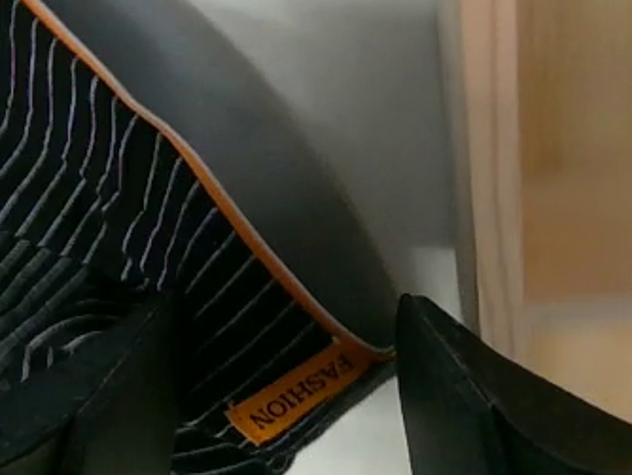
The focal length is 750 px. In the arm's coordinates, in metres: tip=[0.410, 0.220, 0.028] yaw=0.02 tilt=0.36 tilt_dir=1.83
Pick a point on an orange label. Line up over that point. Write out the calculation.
Orange label: pixel (299, 392)
Spot straight below the gripper: (276, 293)
Error right in the image ~ 0.006 m
Error up in the image ~ -0.021 m
Image right, in the arm's axes = (cos(yaw), sin(yaw)) = (cos(0.02), sin(0.02)) = (1.000, 0.020)
Image up, in the arm's axes = (-sin(yaw), cos(yaw)) = (-0.020, 1.000)
Move = error right * image right + error up * image up = 0.006 * (1.000, 0.020) + (-0.021) * (-0.020, 1.000) = (0.006, -0.021) m
Goal = tip + move = (0.410, 0.220) + (0.006, -0.021) = (0.416, 0.199) m
Distance to move = sqrt(0.006**2 + (-0.021)**2) = 0.022 m
Lined up already (within 0.02 m)? 0.022 >= 0.02, so no
